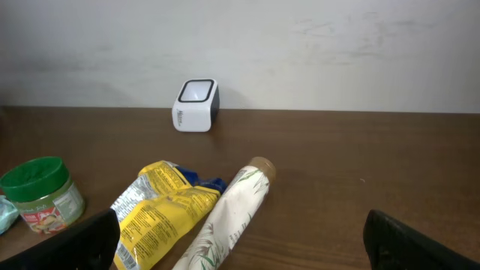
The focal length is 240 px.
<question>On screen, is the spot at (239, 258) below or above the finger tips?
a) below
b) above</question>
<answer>a)</answer>
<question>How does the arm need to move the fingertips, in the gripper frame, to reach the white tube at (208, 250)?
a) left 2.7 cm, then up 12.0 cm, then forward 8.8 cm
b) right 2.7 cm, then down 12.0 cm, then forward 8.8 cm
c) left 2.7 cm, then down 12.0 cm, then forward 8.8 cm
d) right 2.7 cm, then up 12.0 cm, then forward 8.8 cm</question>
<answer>c)</answer>
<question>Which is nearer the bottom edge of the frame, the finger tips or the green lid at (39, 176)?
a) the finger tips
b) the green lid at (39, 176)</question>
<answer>a)</answer>
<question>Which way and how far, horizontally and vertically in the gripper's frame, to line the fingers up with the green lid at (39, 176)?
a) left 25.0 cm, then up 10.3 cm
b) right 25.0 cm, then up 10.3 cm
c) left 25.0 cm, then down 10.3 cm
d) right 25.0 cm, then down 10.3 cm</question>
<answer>c)</answer>
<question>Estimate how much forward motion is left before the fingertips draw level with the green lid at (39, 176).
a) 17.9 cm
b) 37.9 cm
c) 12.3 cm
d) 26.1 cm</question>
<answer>a)</answer>
